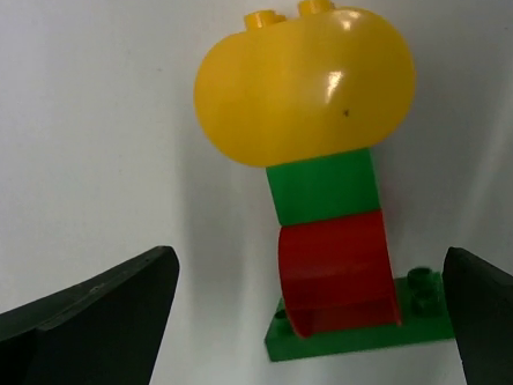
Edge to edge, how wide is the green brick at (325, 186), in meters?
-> 0.019 meters
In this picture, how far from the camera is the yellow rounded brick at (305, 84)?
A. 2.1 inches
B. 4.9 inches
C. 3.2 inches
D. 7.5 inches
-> B
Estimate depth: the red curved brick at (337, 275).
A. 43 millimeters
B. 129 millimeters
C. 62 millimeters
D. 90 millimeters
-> B
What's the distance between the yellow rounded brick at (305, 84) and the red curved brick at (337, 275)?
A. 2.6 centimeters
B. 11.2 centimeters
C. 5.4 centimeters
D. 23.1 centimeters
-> C
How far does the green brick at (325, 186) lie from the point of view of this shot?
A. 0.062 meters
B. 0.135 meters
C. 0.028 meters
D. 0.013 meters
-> B
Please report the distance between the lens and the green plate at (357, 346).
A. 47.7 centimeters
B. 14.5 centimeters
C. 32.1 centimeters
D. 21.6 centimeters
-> B
